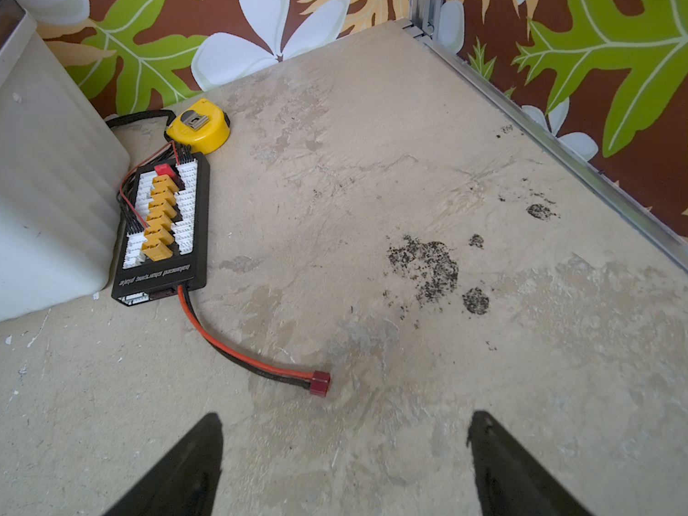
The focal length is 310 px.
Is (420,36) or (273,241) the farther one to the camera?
(420,36)

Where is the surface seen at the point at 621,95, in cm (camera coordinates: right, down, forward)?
(25.1, -13.8, 27.5)

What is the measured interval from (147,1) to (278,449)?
1.446ft

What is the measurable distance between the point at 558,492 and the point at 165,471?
0.279 feet

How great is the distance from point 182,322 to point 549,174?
0.328m

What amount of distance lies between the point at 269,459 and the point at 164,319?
13.0cm

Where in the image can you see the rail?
(571, 156)

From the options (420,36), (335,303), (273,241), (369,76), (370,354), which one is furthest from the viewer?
(420,36)

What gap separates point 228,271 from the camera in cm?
25.8

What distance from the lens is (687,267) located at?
0.217m

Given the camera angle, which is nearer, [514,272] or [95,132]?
[514,272]

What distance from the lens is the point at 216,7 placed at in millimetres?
365

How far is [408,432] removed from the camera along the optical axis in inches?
7.44

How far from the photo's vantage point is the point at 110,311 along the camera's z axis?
25.3 centimetres

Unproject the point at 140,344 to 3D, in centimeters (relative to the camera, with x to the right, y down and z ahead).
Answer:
(-15.6, 6.2, 23.6)

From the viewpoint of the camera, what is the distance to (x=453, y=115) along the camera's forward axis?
1.043 ft

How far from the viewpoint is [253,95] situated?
37.6 cm

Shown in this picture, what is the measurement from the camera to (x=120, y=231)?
286 millimetres
